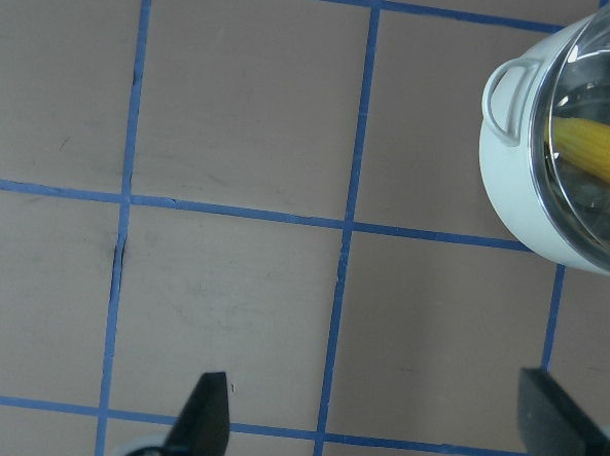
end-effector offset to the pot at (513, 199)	155mm right, then 38mm up, then 283mm forward
